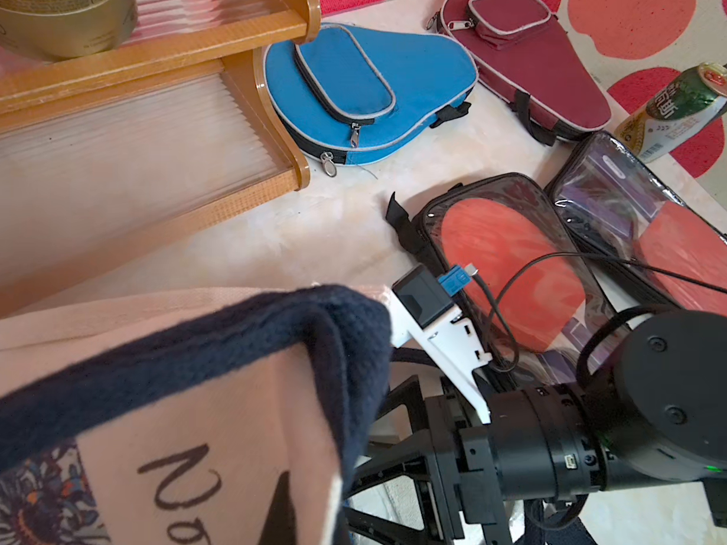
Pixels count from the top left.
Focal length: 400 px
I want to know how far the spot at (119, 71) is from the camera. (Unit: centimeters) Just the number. 22.0
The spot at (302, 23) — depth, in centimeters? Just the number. 28.7
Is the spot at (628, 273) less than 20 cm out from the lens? No
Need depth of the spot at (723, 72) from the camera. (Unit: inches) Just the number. 21.3
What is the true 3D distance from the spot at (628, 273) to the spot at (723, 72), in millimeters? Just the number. 261
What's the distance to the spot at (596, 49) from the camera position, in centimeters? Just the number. 73.3
